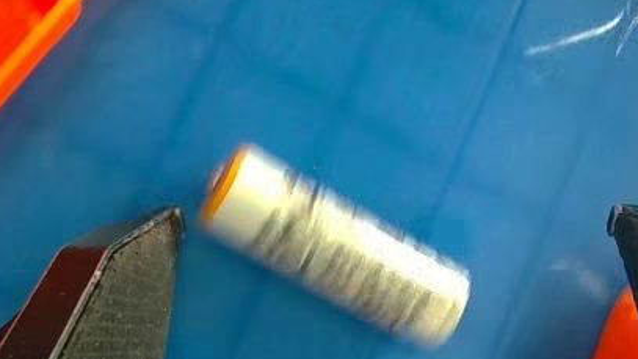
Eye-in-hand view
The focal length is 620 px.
**Question:** To grasp the battery, what opening width is needed?
**Answer:** Approximately 17 mm

**Question:** Actual length of the battery, please.
**Answer:** Approximately 52 mm

**Question:** How far is the battery from where the picture was taken?
**Answer:** Approximately 105 mm

